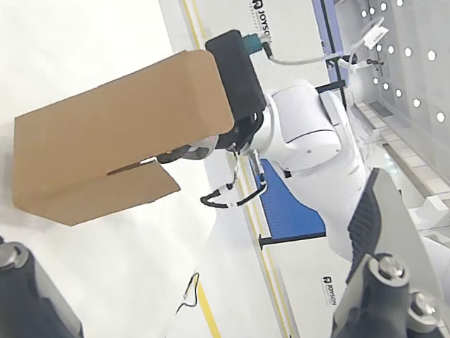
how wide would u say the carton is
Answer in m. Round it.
Around 0.11 m
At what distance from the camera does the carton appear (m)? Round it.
Around 0.26 m
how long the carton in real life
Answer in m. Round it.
Around 0.19 m
